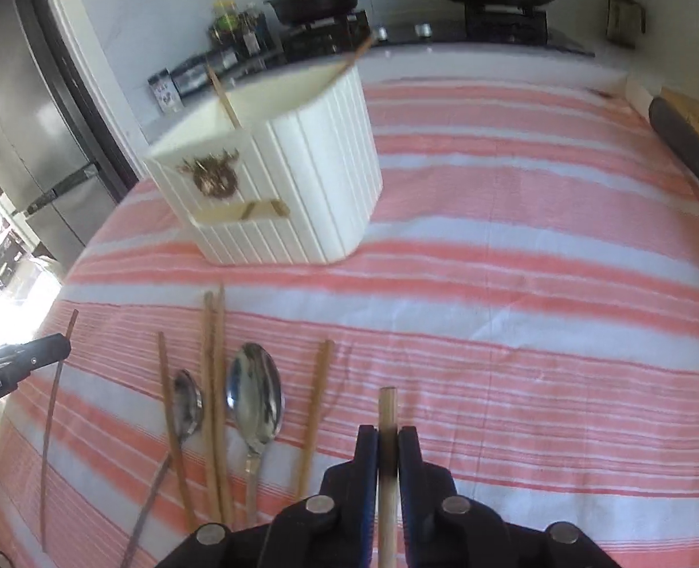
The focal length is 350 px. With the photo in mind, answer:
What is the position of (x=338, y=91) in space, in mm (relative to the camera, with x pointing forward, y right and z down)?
(215, -10, -132)

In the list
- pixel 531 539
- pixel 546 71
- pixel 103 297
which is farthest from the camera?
pixel 546 71

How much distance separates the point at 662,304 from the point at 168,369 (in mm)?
377

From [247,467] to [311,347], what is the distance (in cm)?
8.8

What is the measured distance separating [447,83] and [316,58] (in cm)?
28.6

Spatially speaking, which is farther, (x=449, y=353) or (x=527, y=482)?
(x=449, y=353)

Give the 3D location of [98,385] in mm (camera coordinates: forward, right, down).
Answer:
(262, -242, 83)

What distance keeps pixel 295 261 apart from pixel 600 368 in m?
0.232

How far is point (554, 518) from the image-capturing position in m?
0.122

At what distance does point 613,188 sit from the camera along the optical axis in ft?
0.853

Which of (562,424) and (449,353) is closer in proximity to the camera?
(562,424)

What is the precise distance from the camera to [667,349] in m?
0.156

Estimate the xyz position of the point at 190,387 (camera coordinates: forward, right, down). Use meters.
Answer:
(0.205, -0.105, 0.063)

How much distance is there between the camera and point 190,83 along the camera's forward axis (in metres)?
0.740

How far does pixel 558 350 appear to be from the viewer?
0.591 feet

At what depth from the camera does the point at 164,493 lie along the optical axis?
181mm

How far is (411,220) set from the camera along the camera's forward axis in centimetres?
28.1

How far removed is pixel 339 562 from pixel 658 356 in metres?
0.223

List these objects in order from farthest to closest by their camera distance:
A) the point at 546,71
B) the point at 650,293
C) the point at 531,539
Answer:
the point at 546,71, the point at 650,293, the point at 531,539

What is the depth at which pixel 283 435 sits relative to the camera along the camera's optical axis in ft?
0.629

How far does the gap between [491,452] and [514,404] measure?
0.099 feet

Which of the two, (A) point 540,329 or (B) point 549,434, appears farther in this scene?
(A) point 540,329

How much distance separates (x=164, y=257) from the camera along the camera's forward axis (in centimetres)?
35.1
